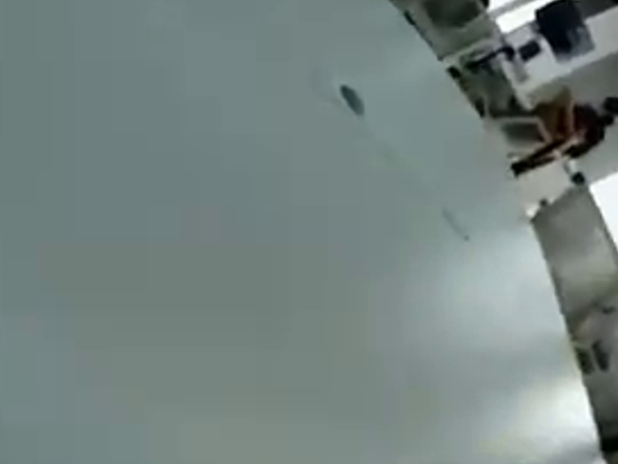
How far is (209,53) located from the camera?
1.067 feet

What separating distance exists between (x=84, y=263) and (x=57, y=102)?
0.08 m

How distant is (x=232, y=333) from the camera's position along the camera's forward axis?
23.0cm

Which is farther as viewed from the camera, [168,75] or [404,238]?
[404,238]

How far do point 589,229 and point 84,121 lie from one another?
1.50m

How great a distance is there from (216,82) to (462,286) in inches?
13.24

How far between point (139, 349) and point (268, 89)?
0.797ft

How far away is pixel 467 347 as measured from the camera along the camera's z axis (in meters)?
0.43

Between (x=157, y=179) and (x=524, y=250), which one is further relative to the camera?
(x=524, y=250)

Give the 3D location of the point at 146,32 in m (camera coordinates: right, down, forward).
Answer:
(-0.111, -0.128, 0.279)

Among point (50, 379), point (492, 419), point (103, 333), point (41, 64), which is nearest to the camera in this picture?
point (50, 379)

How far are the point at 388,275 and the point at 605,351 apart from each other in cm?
212.3

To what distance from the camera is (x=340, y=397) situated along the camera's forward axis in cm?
26.6

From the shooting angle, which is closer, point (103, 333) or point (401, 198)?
point (103, 333)

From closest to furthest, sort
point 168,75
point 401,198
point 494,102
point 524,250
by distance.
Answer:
point 168,75 < point 401,198 < point 524,250 < point 494,102

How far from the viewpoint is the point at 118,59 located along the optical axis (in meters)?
0.25

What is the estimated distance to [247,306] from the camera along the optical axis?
0.25m

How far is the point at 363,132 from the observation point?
478 millimetres

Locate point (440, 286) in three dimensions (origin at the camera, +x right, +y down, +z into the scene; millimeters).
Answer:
(127, 53, 450)

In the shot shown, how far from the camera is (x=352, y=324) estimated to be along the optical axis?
30.9 cm

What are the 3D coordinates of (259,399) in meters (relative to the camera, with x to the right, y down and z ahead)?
(-0.026, 0.079, 0.221)

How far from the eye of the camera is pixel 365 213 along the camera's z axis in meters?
0.40

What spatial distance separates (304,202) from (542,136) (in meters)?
2.83
